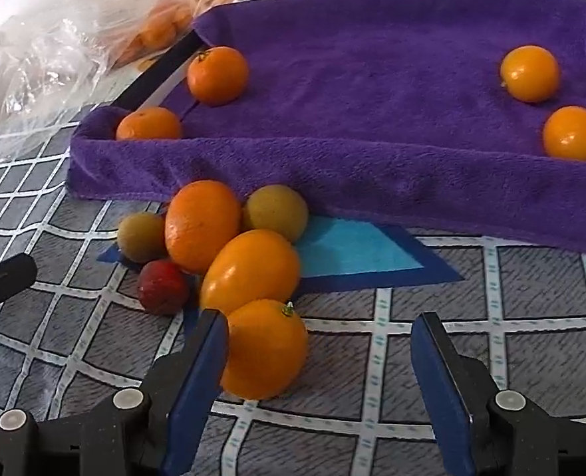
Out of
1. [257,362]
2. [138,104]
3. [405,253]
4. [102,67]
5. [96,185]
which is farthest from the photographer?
[102,67]

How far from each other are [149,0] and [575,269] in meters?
0.450

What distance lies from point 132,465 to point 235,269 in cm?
9.0

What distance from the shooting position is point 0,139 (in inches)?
13.15

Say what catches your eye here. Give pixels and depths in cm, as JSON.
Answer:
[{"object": "orange", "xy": [265, 348], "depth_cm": 12.3}, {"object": "purple towel", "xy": [412, 94], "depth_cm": 22.0}]

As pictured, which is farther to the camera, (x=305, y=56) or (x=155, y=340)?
(x=305, y=56)

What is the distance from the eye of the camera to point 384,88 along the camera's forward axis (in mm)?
232

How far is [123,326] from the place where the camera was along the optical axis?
0.562 feet

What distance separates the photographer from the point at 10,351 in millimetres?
175

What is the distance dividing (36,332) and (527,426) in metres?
0.213

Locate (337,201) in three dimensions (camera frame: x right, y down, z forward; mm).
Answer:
(19, -15, 173)

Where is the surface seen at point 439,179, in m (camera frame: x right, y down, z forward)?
(0.055, -0.022, 0.146)

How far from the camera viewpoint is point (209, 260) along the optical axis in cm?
15.8

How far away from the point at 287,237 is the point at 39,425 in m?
0.121

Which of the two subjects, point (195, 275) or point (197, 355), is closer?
point (197, 355)

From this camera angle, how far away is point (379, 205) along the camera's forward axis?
0.544 feet

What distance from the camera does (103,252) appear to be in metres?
0.207

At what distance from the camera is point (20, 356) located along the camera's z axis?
0.562ft
